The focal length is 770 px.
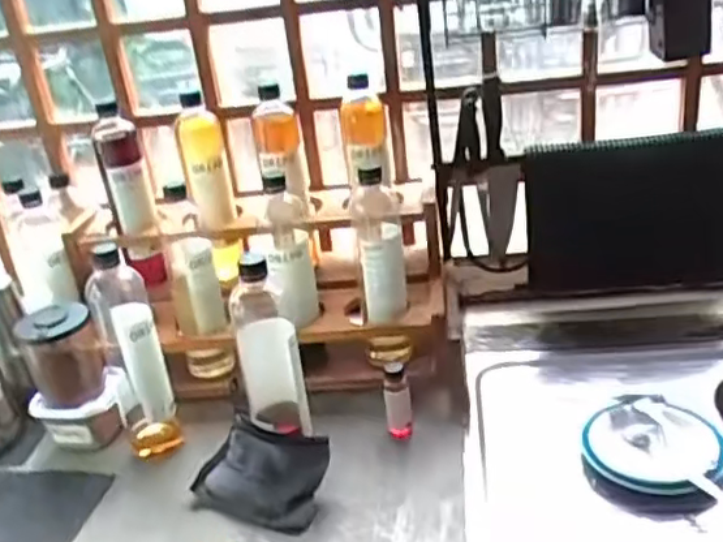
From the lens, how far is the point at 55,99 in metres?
1.169

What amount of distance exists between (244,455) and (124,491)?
165 mm

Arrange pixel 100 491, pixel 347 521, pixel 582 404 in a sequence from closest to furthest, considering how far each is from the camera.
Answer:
pixel 347 521, pixel 100 491, pixel 582 404

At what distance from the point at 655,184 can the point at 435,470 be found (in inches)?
21.58

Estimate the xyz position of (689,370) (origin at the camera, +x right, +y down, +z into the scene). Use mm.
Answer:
(430, 131, 1013)

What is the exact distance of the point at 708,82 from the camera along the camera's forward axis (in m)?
1.041

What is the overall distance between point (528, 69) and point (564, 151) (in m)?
0.147

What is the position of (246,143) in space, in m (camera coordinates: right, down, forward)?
(-0.179, -0.199, 1.209)

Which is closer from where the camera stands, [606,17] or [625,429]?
[625,429]

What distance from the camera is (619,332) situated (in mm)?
1088

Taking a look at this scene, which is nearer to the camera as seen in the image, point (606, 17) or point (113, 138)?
point (606, 17)

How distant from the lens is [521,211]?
3.737 feet

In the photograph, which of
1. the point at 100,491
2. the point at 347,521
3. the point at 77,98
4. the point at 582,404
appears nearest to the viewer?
the point at 347,521

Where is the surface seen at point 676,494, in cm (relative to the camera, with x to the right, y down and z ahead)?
(32.4, 23.0, 79.5)

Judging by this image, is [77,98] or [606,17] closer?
[606,17]

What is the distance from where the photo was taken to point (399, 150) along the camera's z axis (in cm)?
114.0

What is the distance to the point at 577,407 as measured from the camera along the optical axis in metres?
1.031

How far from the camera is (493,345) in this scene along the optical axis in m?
1.093

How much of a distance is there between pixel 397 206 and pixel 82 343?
453 mm

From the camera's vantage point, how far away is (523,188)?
109.3 cm

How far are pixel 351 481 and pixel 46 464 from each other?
417 mm

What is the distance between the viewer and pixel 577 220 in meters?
1.170

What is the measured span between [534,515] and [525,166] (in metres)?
0.469
